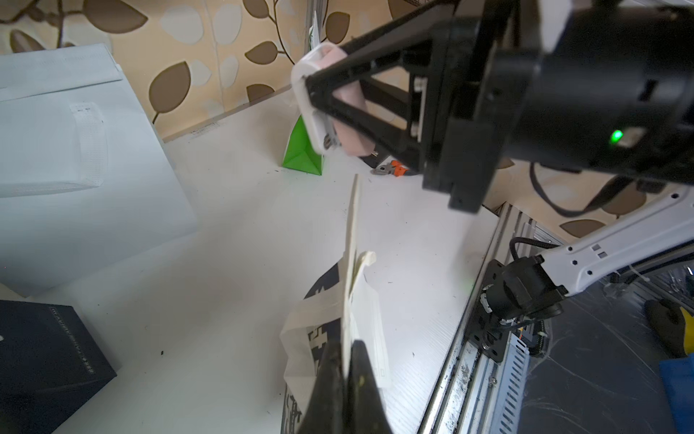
Give me the depth of pixel (x=77, y=111). Measure in cm.
Answer:
29.2 cm
Pixel (x=150, y=323) — depth, in cm?
Answer:
34.9 cm
Please determine how far apart pixel (x=153, y=160) and pixel (x=435, y=347) are. Measure in cm.
Answer:
52.1 cm
is pixel (x=531, y=232) closer than 90 cm to the camera
Answer yes or no.
Answer:
Yes
What's the depth of pixel (x=595, y=164) in this frame, in cm?
Answer:
10.9 cm
